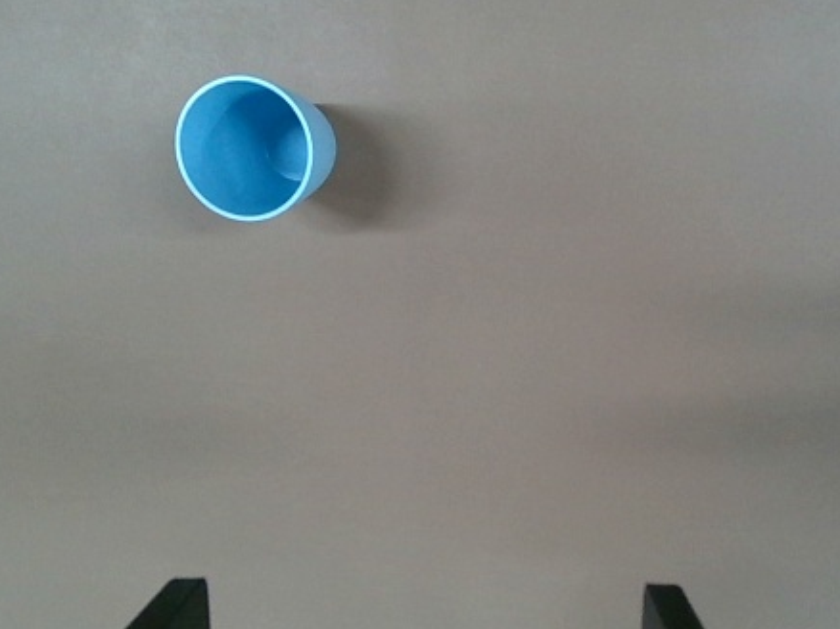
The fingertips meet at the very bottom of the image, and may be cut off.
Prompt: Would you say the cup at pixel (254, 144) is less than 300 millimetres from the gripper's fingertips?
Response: No

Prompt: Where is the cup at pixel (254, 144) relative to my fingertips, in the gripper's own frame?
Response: 140 millimetres to the left, 144 millimetres up and 356 millimetres forward

